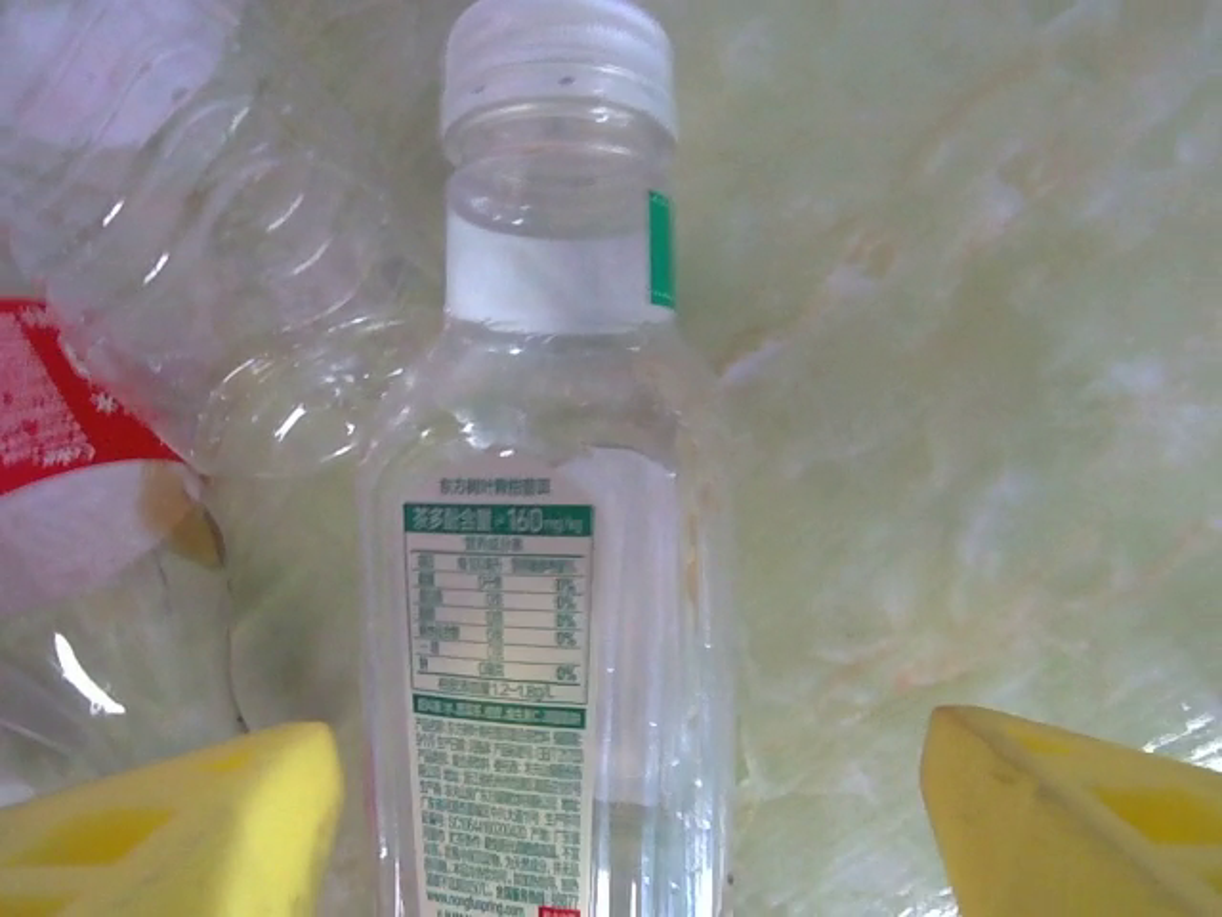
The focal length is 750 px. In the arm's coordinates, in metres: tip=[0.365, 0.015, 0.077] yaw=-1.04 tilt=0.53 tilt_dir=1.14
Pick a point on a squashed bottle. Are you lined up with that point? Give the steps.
Squashed bottle: at (77, 440)
Where the gripper would land: (728, 631)
Gap right in the picture ≈ -0.124 m
Gap up in the picture ≈ 0.043 m
Picture right, in the arm's axes = (cos(yaw), sin(yaw)) = (cos(-1.04), sin(-1.04)) = (0.506, -0.862)
Picture up, in the arm's axes = (-sin(yaw), cos(yaw)) = (0.862, 0.506)
Move = gap right × picture right + gap up × picture up = -0.124 × (0.506, -0.862) + 0.043 × (0.862, 0.506) = (-0.026, 0.129) m
Target = tip + move = (0.365, 0.015) + (-0.026, 0.129) = (0.339, 0.144) m
Distance to move = √((-0.026)² + 0.129²) = 0.132 m
Lined up (within 0.02 m)? 0.132 ≥ 0.02, so no
